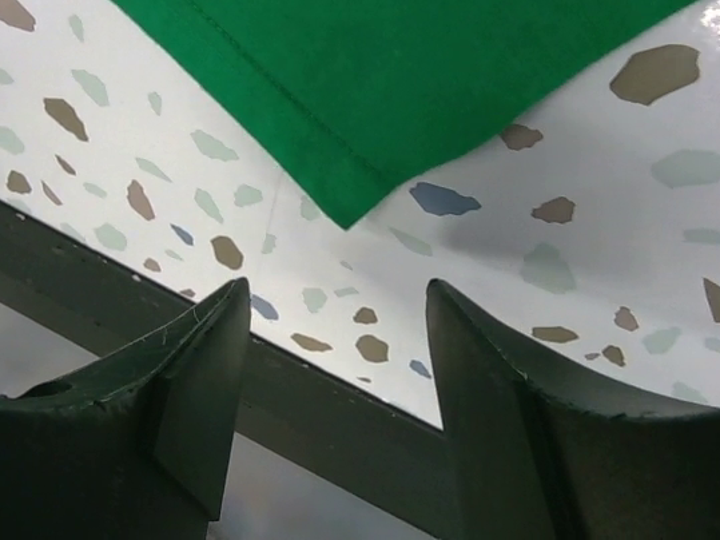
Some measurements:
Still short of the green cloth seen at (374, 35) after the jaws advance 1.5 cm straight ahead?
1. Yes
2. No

1

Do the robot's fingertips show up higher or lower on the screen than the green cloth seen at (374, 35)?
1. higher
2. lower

2

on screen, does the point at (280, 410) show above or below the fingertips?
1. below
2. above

1

